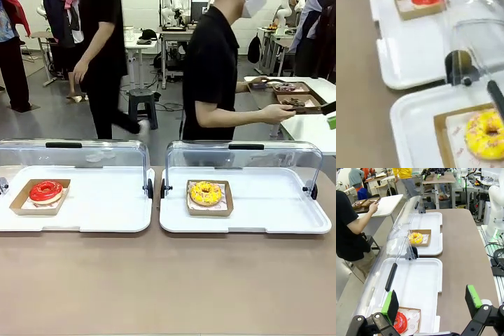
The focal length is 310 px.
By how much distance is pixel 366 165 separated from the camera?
533mm

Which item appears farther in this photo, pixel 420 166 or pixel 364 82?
pixel 364 82

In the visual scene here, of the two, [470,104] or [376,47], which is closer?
[470,104]

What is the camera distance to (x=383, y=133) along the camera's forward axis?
576mm

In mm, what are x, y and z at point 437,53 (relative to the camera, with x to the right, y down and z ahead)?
(38, -68, 702)

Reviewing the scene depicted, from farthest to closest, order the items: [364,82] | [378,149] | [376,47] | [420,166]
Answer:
1. [376,47]
2. [364,82]
3. [378,149]
4. [420,166]

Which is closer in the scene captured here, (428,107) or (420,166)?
(420,166)

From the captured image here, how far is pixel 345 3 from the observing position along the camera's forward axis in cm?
96.8

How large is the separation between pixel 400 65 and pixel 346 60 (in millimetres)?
149

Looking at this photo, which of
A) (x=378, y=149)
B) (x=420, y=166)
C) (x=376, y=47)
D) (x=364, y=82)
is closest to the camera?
(x=420, y=166)

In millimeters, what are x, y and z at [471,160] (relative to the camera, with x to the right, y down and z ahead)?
(85, 125, 497)

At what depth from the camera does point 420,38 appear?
753 mm

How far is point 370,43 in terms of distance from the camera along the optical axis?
785mm

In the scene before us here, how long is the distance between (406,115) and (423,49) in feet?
0.652

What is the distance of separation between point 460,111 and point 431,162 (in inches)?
4.12

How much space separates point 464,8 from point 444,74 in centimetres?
15.3

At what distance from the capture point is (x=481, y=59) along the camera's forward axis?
0.406m

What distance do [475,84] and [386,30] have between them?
0.313 metres

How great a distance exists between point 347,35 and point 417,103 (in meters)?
0.355

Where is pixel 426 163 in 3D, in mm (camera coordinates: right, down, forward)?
(11, 131, 507)

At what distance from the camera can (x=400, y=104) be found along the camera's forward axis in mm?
586

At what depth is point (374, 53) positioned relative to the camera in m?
0.753

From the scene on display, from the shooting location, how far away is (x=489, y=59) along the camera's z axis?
39.8 cm
